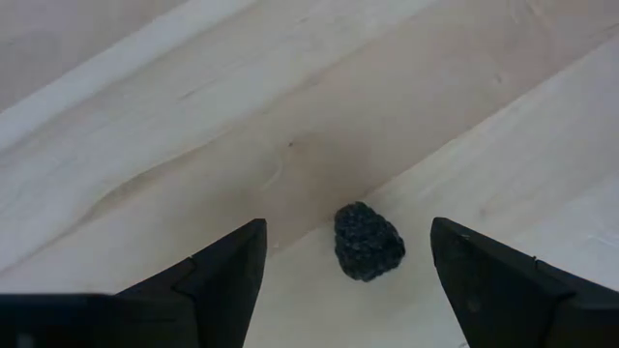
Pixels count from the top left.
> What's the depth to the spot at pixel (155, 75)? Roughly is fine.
From the lens, the spot at pixel (155, 75) is about 4 inches away.
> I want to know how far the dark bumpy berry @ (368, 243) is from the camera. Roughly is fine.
Looking through the camera, the dark bumpy berry @ (368, 243) is about 4 inches away.
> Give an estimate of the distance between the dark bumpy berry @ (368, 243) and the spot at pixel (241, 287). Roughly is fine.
distance from the dark bumpy berry @ (368, 243) to the spot at pixel (241, 287) is roughly 2 inches
